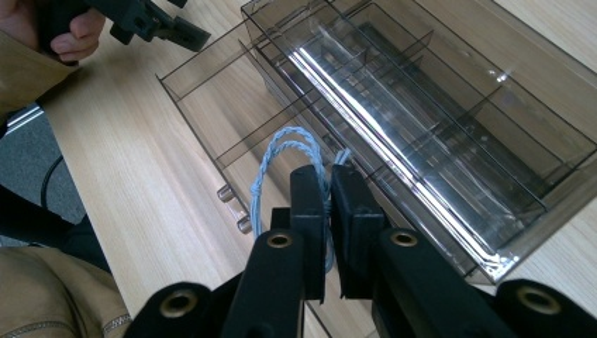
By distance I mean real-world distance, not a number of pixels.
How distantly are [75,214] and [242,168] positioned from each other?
1.009m

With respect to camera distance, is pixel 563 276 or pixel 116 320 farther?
pixel 116 320

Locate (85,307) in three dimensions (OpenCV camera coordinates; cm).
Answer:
(-20.2, 13.2, 28.8)

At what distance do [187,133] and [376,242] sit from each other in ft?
0.920

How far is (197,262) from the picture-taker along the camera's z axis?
0.270 m

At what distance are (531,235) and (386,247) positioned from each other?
0.477ft

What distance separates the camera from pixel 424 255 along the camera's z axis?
0.064 m

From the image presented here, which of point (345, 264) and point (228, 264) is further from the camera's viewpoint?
point (228, 264)

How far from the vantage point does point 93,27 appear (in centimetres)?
29.1

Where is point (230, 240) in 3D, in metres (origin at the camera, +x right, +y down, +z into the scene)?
(-0.060, 0.064, 0.273)

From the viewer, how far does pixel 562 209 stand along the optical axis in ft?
0.547

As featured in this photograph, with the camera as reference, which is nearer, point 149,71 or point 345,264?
point 345,264

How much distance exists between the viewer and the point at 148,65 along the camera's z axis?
345 millimetres

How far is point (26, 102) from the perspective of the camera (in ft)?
1.039

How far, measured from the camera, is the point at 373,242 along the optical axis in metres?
0.073

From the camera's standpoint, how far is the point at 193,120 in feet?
1.041

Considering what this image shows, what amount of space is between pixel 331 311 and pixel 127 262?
18.7 cm

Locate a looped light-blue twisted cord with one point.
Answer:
(282, 165)
